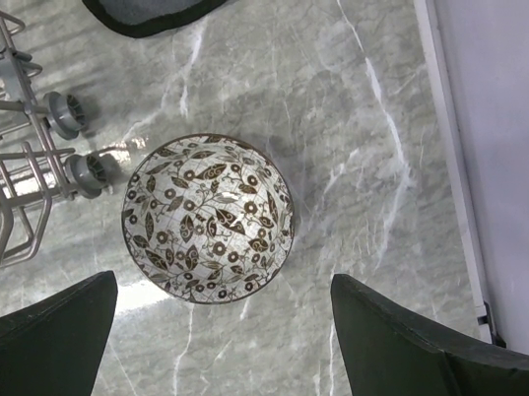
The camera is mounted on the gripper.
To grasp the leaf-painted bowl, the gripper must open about 116 mm.
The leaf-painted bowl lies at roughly 308 mm from the camera.
